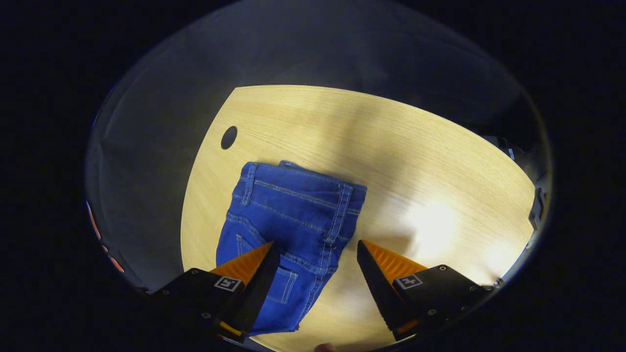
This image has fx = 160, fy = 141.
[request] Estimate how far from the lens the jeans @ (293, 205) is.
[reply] The distance from the camera to the jeans @ (293, 205) is 6.3 in.
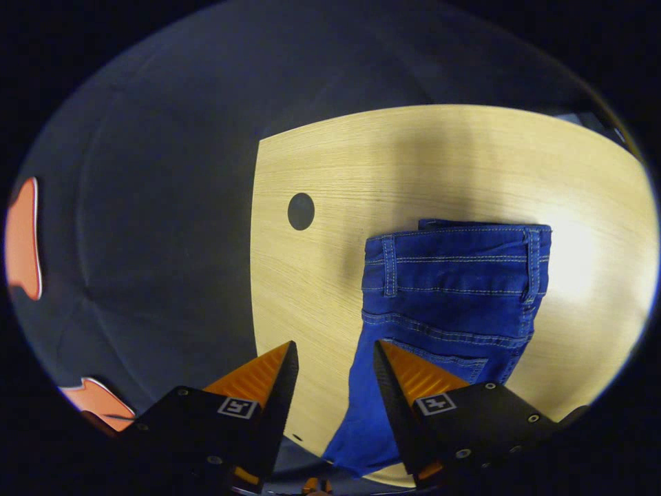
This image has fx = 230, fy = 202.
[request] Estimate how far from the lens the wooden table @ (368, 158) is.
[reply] The distance from the camera to the wooden table @ (368, 158) is 8.5 in.
